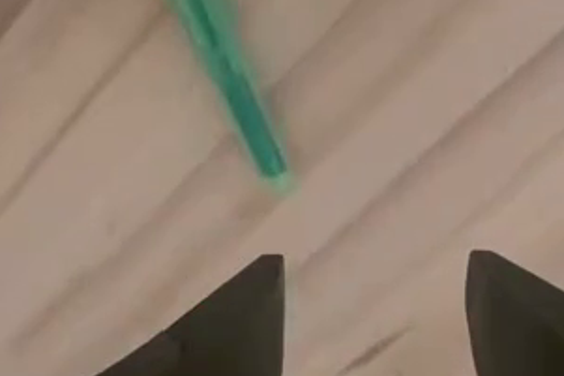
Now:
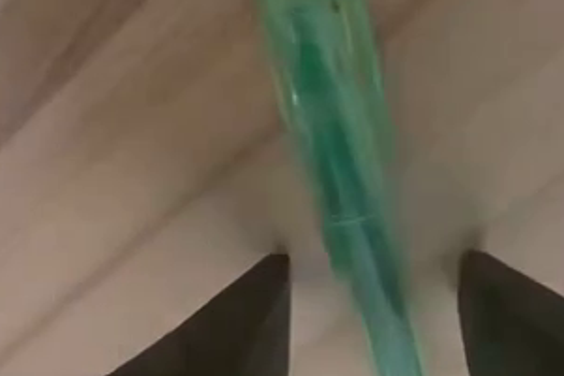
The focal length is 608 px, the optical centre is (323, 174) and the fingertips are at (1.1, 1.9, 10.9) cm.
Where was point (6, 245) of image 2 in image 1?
[11, 104]
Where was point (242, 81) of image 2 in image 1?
out of view
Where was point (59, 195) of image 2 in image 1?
[44, 63]
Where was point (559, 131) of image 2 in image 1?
out of view
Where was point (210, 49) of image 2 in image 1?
out of view
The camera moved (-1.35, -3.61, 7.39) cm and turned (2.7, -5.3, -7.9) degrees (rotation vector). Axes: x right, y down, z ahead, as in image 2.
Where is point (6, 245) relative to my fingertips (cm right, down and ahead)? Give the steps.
In image 1: (11, 104)
Lens distortion: small
With the camera's turn undone = (11, 104) rotated by (-2.7, 5.3, 7.9) degrees = (90, 99)
Parallax in y = 99 − 245 = -146 px
Pixels from centre = 99 − 174 = -75 px
Depth = (focal length × move down − pixels from centre × move ahead) / parallax = (608 × (-3.61) − (-75) × 7.39) / (-146) = (-2194.88 − (-554.25)) / (-146) = -1640.63 / (-146) = 11.2 cm
Right of the camera = (x − centre x) × depth / focal length = (6 − 323) × 11.2 / 608 = -5.8 cm
Down from the camera = (y − centre y) × depth / focal length = (245 − 174) × 11.2 / 608 = 1.3 cm
From the fingertips = (right, down, depth) − fingertips = (-5.8, 1.3, 11.2) − (1.1, 1.9, 10.9) = (-6.9, -0.6, 0.3) cm
If I closed now, would that point be between the fingertips? no
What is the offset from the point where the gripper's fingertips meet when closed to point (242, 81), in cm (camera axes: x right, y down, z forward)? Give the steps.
In image 1: out of view, so can't triangulate
Depth by eye ≈ 9.7 cm
Right of the camera = (x − centre x) × depth / focal length = (242 − 323) × 9.7 / 608 = -1.3 cm
Down from the camera = (y − centre y) × depth / focal length = (81 − 174) × 9.7 / 608 = -1.5 cm
From the fingertips = (right, down, depth) − fingertips = (-1.3, -1.5, 9.7) − (1.1, 1.9, 10.9) = (-2.4, -3.4, -1.2) cm
If I closed now, would that point be between the fingertips? no
